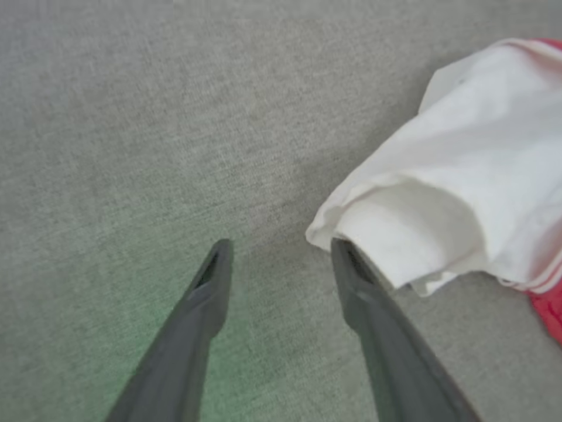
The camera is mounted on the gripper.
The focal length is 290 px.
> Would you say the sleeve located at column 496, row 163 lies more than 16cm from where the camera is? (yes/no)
No.
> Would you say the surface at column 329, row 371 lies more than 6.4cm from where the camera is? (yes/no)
Yes.
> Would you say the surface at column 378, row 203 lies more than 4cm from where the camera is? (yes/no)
Yes.
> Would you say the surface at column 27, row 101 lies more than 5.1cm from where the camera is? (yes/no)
Yes.
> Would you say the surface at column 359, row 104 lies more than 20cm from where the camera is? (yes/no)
No.
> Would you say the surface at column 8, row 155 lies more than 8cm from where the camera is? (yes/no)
Yes.
